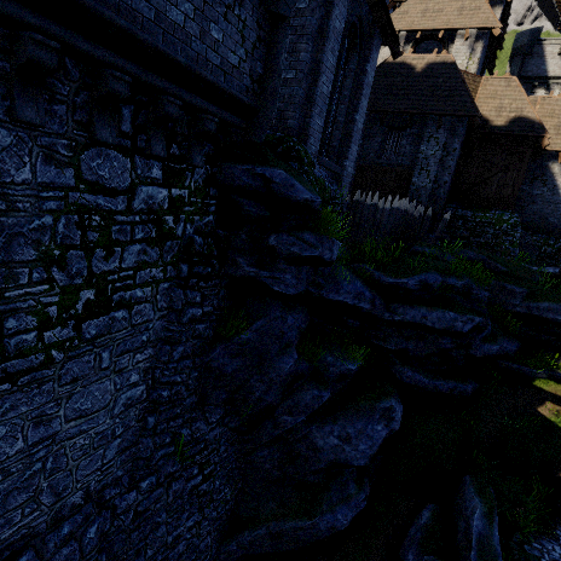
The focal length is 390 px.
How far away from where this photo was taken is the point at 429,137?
19.5 metres

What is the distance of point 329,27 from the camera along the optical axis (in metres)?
9.82

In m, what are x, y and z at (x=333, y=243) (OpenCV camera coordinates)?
(1.25, -0.88, 9.82)

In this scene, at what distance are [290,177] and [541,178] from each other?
21.0 metres

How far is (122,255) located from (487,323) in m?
12.5

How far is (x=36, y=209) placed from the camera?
4.40m

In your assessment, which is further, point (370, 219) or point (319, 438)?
point (370, 219)

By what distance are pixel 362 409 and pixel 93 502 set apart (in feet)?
24.0

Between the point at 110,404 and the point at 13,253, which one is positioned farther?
the point at 110,404

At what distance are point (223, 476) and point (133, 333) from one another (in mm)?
5559

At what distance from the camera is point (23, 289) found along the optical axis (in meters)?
4.46

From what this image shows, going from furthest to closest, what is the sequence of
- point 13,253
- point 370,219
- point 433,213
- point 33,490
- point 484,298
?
1. point 433,213
2. point 370,219
3. point 484,298
4. point 33,490
5. point 13,253

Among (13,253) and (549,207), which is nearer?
(13,253)

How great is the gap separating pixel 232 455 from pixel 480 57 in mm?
25391

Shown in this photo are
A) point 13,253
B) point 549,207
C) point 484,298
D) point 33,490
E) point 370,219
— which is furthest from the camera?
point 549,207

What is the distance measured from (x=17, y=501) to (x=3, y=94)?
526 centimetres

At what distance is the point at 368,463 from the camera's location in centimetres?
1120

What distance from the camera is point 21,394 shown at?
473 cm

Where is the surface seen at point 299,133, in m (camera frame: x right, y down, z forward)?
(0.42, -3.73, 10.20)

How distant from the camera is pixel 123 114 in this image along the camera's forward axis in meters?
5.24

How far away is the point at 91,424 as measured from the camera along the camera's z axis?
6015 millimetres

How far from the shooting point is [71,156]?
4.67 m

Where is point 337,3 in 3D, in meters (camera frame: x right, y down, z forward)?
(1.33, -6.70, 9.89)
